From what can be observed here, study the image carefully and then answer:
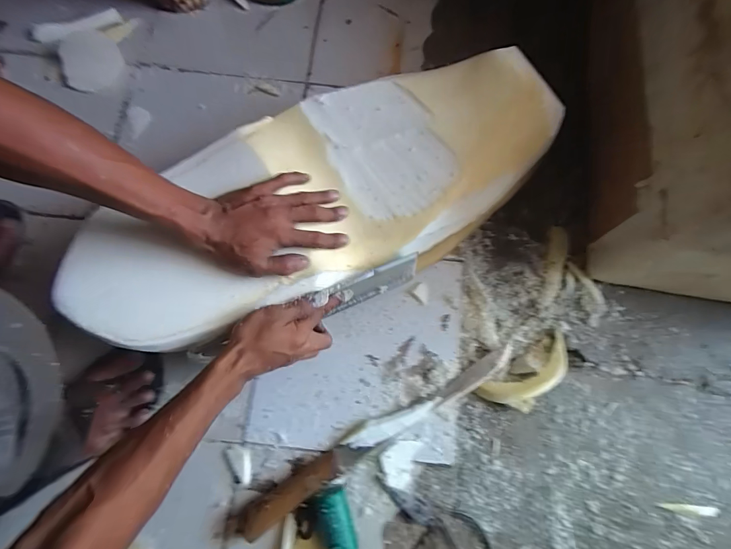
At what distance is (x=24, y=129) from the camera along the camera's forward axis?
0.996 feet

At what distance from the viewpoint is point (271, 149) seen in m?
0.500

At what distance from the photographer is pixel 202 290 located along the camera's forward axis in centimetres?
45.0

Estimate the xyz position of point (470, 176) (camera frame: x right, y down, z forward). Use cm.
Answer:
(13.8, -12.8, 50.4)

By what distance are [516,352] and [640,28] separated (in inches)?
19.51

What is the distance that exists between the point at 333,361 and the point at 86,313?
30.5cm

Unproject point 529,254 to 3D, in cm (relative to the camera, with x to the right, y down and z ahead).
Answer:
(26.5, -3.2, 61.6)

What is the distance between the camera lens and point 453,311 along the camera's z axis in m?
0.578

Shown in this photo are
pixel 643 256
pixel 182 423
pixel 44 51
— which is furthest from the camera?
pixel 44 51

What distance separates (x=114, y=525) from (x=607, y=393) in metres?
0.614

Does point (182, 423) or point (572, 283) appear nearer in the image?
point (182, 423)

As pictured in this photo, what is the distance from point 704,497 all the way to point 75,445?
2.714 ft

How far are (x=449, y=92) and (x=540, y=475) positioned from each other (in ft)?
1.781

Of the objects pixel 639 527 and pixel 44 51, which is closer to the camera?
pixel 639 527

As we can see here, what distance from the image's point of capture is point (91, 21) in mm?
645

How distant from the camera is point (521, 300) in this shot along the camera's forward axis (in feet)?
1.946

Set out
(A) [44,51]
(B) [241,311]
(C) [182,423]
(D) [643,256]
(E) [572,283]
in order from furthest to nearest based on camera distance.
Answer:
1. (A) [44,51]
2. (E) [572,283]
3. (D) [643,256]
4. (B) [241,311]
5. (C) [182,423]

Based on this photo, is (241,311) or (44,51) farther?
(44,51)

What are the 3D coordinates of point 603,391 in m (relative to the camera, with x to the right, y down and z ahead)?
(0.346, 0.170, 0.556)

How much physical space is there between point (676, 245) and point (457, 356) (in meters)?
0.300

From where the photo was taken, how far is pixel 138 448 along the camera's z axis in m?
0.362

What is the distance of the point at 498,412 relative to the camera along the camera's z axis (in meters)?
0.551

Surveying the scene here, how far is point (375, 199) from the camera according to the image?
0.507m
